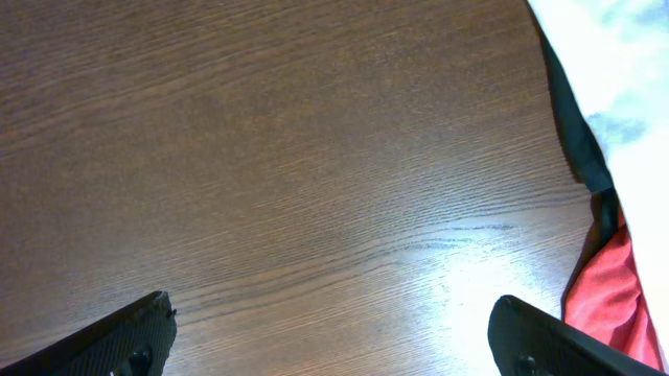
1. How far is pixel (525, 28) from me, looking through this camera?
9.5 inches.
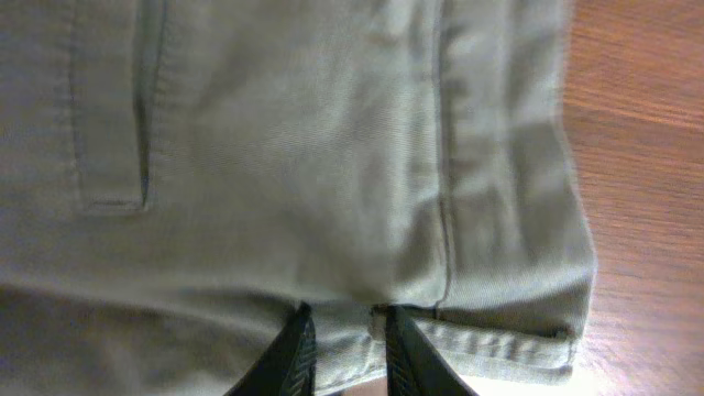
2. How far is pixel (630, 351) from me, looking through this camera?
6.6 inches.
